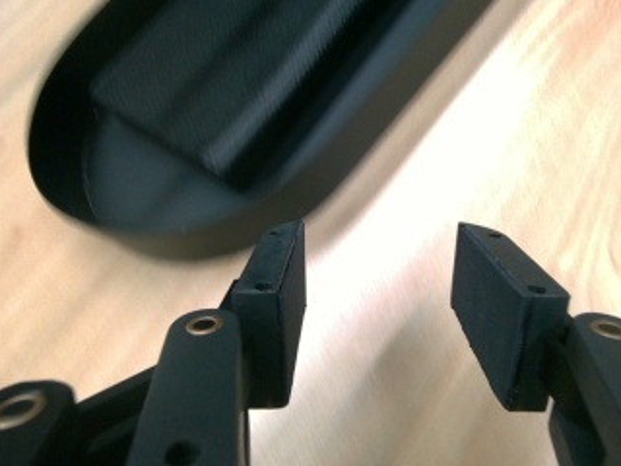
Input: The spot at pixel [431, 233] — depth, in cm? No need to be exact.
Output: about 15 cm
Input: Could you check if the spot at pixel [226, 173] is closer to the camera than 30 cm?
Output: yes
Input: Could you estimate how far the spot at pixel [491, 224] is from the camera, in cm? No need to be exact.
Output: about 14 cm
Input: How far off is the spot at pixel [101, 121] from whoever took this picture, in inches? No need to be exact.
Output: about 9 in
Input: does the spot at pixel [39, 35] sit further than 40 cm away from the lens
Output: no
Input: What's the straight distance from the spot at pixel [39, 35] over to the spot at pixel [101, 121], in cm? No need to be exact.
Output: about 11 cm
